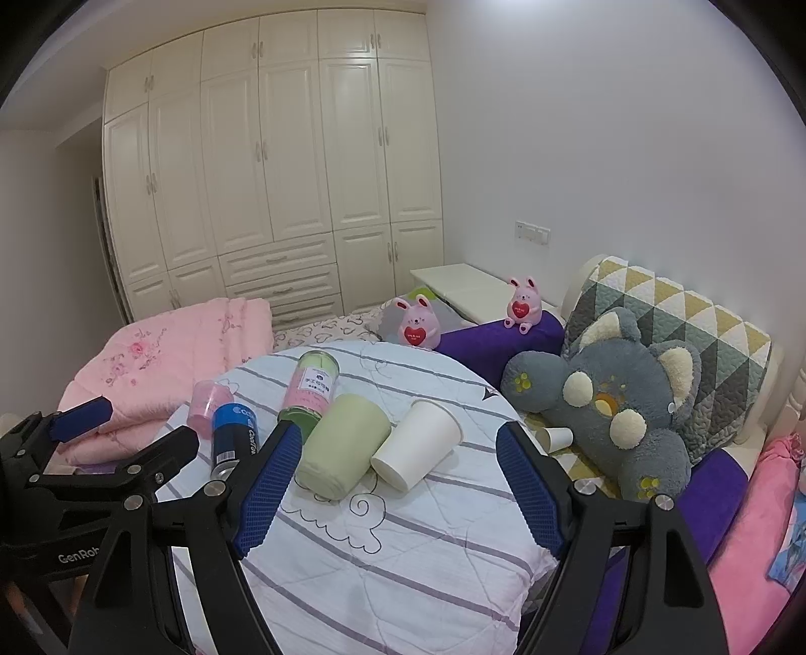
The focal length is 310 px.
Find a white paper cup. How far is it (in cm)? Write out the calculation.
Position in the image: (418, 445)
Endpoints: (396, 426), (436, 466)
Size in the image = √((436 − 396)² + (466 − 426)²) = 57 px
Real size ≈ 5.9 cm
Depth = focal length × real size / size in the image = 310 × 5.9 / 57 = 32.1 cm
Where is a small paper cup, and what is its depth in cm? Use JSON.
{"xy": [554, 437], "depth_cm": 68.1}
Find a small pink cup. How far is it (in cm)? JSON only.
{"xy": [207, 401], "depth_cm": 37.8}
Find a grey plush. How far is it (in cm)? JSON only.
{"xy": [620, 398], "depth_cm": 58.5}
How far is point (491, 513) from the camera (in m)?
0.27
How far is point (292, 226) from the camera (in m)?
1.81
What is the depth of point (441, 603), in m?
0.19
